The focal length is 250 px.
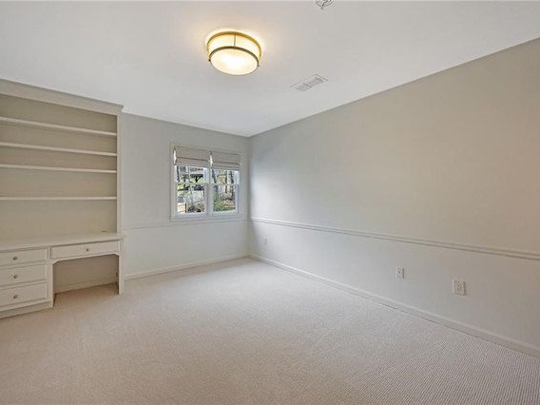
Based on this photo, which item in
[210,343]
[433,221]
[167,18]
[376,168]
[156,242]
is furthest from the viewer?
[156,242]

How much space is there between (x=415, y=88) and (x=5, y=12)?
137 inches

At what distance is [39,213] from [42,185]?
338 mm

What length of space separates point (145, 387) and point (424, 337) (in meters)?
2.29

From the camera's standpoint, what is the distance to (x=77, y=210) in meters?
3.32

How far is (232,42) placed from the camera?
190 cm

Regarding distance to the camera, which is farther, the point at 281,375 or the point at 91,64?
the point at 91,64

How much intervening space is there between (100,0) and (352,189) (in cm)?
297

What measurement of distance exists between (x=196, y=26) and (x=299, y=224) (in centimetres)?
293

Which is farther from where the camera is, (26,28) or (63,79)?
(63,79)

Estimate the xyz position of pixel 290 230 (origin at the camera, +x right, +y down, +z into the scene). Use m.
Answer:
(0.34, 0.47, 4.22)

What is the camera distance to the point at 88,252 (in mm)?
2980

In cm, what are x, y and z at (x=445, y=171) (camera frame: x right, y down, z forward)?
(171, -30, 250)

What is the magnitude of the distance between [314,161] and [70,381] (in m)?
3.44

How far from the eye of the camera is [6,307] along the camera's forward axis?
2511mm

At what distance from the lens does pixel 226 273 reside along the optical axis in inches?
160

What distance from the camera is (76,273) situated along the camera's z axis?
3340 millimetres

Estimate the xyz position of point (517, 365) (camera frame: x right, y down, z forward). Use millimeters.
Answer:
(1858, 1224, 1926)

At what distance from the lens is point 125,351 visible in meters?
2.04

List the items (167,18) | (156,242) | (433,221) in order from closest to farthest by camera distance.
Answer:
(167,18), (433,221), (156,242)

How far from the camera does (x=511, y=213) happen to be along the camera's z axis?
2.14m

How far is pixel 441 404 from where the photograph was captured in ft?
5.09

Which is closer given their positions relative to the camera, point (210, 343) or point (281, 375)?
point (281, 375)
